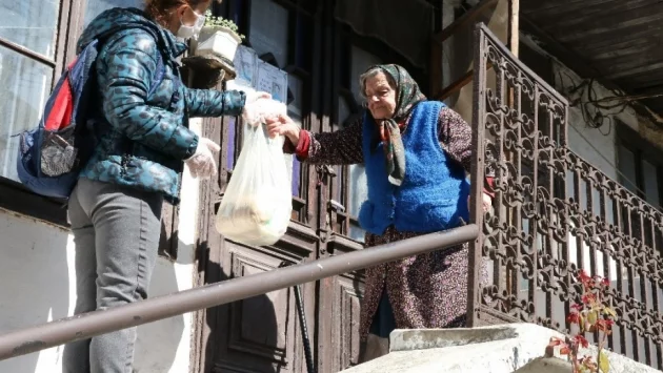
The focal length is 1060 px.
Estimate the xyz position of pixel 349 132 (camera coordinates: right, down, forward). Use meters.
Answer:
(0.09, -0.26, 5.14)

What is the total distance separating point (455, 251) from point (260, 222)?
894 mm

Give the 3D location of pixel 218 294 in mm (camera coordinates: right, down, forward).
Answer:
(-365, 349, 3424)

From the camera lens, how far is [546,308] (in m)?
5.00

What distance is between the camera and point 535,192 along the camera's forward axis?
16.6 ft

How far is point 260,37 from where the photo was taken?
20.2 feet

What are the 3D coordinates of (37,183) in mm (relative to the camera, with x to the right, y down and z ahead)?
(-1133, -12, 4090)

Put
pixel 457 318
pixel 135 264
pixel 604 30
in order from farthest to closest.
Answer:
pixel 604 30 → pixel 457 318 → pixel 135 264

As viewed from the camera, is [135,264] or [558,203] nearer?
[135,264]

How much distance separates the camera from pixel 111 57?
3984 millimetres

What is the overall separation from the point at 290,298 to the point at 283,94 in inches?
48.7

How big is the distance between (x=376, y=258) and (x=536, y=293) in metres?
1.13

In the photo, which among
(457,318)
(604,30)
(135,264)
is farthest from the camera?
(604,30)

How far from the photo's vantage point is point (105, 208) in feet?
12.9

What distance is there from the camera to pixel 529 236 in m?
4.89

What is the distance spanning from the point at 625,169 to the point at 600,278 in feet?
16.4

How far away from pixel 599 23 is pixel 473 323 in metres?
4.46

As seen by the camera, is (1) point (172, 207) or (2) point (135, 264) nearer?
(2) point (135, 264)

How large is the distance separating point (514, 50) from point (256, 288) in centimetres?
348

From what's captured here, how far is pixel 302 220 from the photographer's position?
19.8 ft

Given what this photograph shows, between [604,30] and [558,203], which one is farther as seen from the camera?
[604,30]

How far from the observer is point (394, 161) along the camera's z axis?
15.4 ft

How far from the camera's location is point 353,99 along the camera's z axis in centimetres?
669
